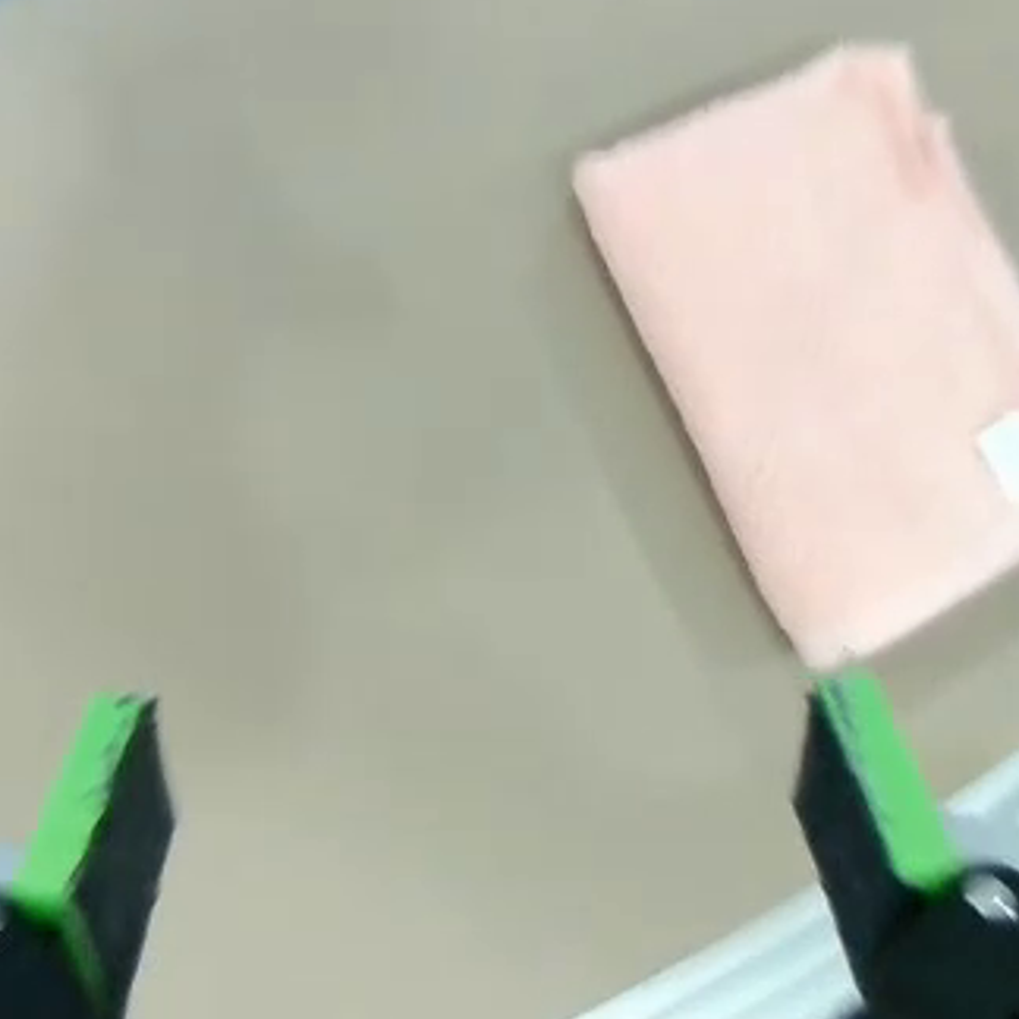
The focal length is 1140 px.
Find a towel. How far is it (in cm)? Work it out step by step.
Location: (838, 341)
Edge pixels: (726, 99), (972, 592)
Apparent span = √((972 - 726)² + (592 - 99)²) = 551 px
Physical span ≈ 26.1 cm
Distance from the camera = focal length × physical span / apparent span = 1140 × 26.1 / 551 = 54.0 cm
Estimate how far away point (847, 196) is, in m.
0.533
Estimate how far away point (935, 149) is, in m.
0.545
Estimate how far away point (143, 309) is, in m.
0.525
